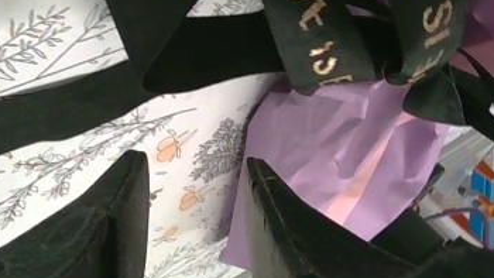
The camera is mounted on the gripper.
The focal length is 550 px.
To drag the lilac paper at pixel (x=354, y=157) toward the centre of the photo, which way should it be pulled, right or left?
left
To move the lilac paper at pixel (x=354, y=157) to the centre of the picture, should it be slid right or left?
left
